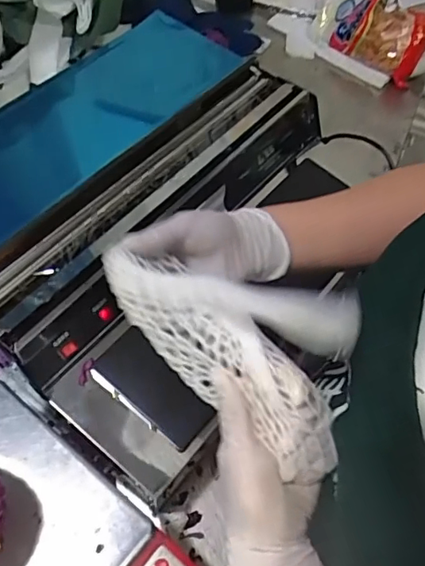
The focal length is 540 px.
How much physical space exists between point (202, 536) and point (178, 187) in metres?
0.37

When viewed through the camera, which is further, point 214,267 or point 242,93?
point 242,93

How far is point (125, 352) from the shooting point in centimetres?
55.5

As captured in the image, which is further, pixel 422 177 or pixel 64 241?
pixel 64 241

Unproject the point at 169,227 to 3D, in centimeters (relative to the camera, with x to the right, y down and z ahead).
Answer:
(-3.2, -4.1, 40.3)

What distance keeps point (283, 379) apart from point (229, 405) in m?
0.04

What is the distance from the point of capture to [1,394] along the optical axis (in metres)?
0.52

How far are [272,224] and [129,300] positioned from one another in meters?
0.15

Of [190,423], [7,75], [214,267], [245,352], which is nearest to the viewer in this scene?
[245,352]

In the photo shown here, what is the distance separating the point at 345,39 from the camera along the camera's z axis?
0.94 m

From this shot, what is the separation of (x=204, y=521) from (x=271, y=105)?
19.32 inches

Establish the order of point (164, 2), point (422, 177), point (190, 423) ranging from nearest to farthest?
point (422, 177) < point (190, 423) < point (164, 2)

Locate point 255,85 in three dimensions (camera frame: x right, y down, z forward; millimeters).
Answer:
(55, -254, 695)

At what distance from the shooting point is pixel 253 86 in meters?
0.69

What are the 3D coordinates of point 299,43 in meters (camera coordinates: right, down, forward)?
(0.159, -0.437, 0.986)

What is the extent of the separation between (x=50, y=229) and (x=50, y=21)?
421 millimetres

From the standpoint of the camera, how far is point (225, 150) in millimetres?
616

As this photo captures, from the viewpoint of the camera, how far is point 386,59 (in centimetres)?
91.5

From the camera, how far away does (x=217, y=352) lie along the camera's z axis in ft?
1.12

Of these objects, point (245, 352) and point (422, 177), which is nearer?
point (245, 352)

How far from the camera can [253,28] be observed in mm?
999

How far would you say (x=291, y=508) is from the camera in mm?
349

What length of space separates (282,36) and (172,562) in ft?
2.91
